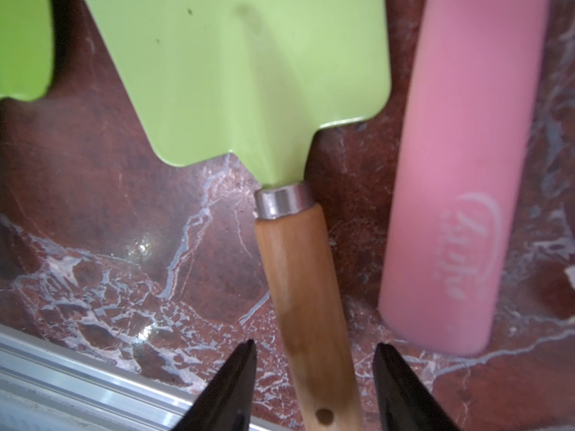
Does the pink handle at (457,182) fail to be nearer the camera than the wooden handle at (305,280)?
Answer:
No
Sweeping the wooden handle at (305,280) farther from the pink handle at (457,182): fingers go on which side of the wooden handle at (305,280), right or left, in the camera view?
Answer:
Right
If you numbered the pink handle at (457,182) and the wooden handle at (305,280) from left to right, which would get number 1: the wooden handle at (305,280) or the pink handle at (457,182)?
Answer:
The wooden handle
